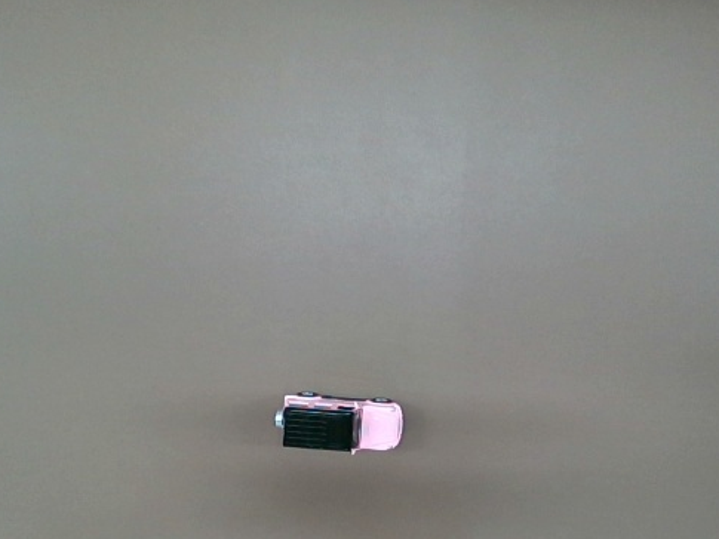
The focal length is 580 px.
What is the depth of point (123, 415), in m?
0.636
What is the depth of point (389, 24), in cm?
55.9
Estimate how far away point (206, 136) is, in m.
0.584
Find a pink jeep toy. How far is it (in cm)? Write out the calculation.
Pixel: (316, 421)
Opposite edges: (276, 417), (403, 428)
Size in pixels = √((403 − 276)² + (428 − 417)²) = 127 px
Actual size ≈ 13.1 cm
Distance from the camera = focal length × actual size ÷ size in pixels = 580 × 13.1 ÷ 127 = 59.8 cm
